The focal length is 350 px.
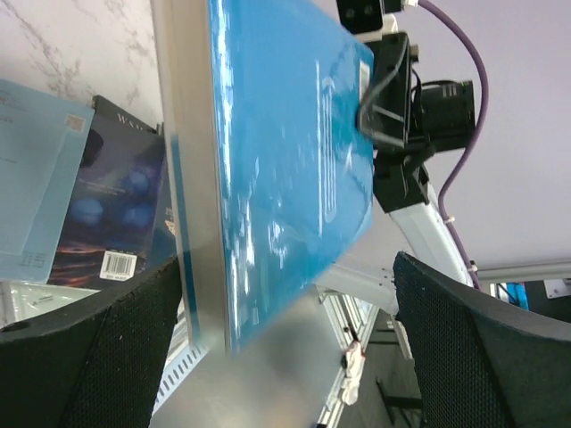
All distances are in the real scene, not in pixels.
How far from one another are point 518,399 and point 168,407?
1.834ft

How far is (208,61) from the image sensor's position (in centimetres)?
11.2

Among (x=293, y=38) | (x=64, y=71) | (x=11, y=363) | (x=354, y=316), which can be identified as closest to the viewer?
(x=11, y=363)

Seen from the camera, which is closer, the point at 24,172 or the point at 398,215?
the point at 24,172

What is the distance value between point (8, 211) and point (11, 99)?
129 mm

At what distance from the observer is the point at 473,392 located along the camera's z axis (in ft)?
0.268

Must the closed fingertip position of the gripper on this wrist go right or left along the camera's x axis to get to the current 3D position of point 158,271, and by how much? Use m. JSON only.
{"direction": "left", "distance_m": 0.044}

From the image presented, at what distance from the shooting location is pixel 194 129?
4.68 inches

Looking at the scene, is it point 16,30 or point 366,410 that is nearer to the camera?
point 16,30

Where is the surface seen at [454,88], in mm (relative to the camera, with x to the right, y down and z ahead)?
(170, -132, 360)

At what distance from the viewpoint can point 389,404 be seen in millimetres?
2958

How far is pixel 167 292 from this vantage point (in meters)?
0.126

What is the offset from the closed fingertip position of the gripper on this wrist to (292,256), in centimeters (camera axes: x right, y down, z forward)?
(0.2, 0.2, 2.3)

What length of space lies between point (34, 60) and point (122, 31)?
169 mm

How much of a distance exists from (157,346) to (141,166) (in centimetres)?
38.6

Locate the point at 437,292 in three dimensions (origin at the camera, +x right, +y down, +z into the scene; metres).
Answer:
(0.043, 0.022, 0.101)

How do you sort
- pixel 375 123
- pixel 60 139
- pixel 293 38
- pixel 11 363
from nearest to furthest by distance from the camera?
pixel 11 363 < pixel 293 38 < pixel 375 123 < pixel 60 139

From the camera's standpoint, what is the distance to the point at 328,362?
93.7cm

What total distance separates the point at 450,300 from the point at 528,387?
0.103 ft

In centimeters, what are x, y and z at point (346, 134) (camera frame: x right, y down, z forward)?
(3.7, -5.4, 23.1)

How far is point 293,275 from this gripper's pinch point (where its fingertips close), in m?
0.029

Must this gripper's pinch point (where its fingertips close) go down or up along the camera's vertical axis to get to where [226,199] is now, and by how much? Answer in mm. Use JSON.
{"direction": "up", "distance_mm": 24}

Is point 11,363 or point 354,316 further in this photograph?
point 354,316

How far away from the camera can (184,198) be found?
124mm

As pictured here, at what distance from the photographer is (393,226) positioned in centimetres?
84.9

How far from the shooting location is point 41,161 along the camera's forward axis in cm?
37.9

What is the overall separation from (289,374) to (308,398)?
3.93 inches
